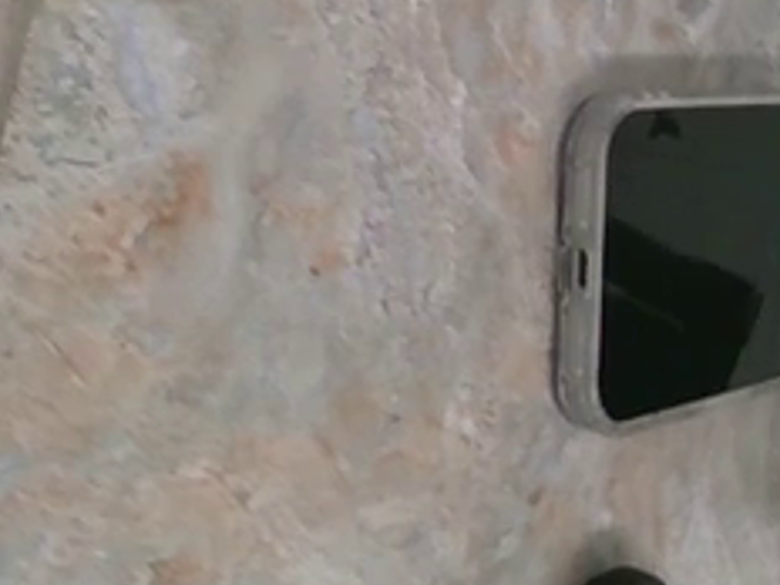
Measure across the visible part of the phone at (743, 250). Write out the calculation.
Actual size ≈ 7.1 cm
Endpoints: (743, 99), (743, 388)
Size in pixels = 388 - 99 = 289 px
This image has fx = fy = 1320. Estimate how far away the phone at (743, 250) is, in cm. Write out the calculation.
Depth = focal length × actual size / size in pixels = 1320 × 7.1 / 289 = 32.4 cm
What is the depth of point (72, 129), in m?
0.199
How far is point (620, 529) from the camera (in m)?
0.308
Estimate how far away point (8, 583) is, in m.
0.196
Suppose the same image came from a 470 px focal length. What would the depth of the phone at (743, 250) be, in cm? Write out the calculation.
Depth = focal length × actual size / size in pixels = 470 × 7.1 / 289 = 11.5 cm
